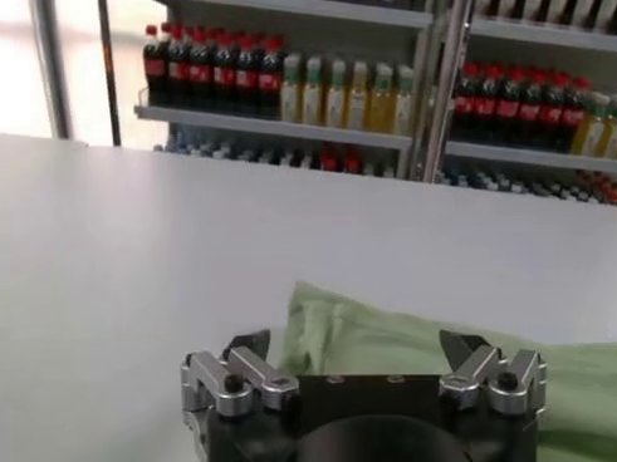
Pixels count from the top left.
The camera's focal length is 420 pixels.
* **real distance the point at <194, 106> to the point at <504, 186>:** 106 cm.
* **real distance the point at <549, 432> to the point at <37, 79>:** 238 cm.
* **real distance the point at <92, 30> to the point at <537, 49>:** 184 cm.
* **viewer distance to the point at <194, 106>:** 133 cm.
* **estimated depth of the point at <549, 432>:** 23 cm.
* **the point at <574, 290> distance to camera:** 38 cm.
